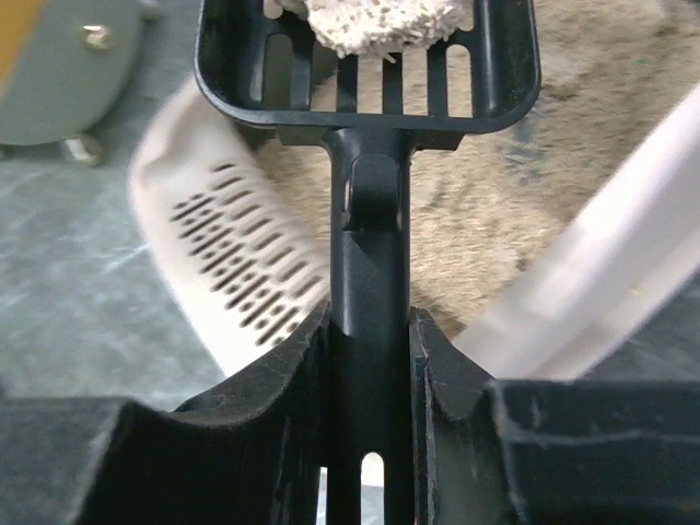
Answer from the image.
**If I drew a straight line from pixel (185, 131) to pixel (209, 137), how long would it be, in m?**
The distance separating pixel (185, 131) and pixel (209, 137) is roughly 0.014 metres.

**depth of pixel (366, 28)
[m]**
The distance from the camera to pixel (366, 28) is 0.149 metres.

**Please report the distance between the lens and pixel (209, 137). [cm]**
From the viewpoint of this photo, pixel (209, 137) is 29.5 centimetres away.

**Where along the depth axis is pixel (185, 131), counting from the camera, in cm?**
The estimated depth of pixel (185, 131) from the camera is 28.8 centimetres.

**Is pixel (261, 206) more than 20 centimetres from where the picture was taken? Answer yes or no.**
yes

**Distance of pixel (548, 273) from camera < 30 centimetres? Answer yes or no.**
yes

